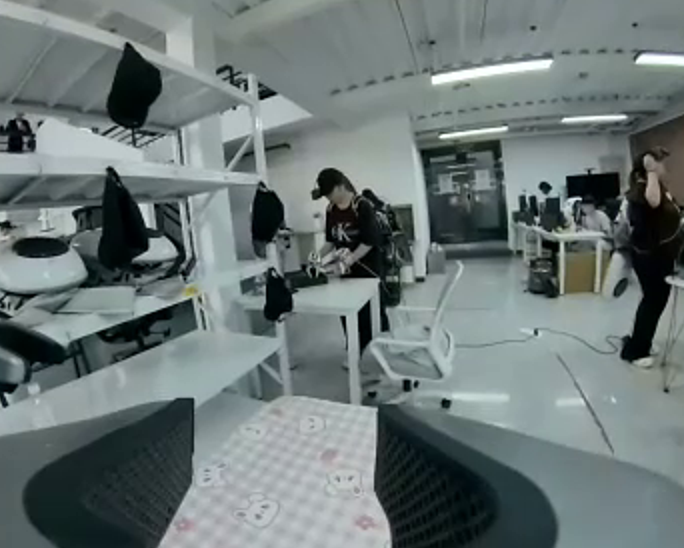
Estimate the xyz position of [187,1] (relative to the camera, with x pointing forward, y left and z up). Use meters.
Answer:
(1.366, 0.939, 1.794)

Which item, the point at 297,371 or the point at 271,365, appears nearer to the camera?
the point at 271,365

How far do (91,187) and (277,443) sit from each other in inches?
41.40

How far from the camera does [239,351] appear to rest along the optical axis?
1.410 metres

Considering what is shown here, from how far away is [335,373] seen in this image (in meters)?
2.295

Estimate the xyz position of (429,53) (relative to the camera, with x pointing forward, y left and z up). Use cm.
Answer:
(271.7, -98.3, 227.2)

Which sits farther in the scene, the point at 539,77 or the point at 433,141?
the point at 433,141

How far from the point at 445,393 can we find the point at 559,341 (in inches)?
49.81

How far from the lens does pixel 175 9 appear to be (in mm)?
1292

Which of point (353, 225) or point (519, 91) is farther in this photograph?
point (519, 91)

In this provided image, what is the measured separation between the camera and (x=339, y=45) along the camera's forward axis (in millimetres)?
2445

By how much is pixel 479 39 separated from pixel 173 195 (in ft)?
10.230

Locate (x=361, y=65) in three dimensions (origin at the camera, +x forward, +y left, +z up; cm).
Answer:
(290.4, -27.3, 226.3)

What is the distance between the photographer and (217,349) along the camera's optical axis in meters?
1.427

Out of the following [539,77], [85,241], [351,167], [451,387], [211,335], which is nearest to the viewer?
[85,241]

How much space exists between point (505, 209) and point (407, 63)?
3283mm

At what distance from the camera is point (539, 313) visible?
295.8 centimetres

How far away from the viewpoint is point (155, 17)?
1.279 meters

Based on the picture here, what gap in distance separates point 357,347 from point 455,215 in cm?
443.5

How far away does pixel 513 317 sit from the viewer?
296.5 cm

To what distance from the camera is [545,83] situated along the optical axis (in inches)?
131.81

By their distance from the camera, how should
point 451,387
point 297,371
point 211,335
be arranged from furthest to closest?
point 297,371, point 451,387, point 211,335

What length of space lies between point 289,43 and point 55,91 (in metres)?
2.198
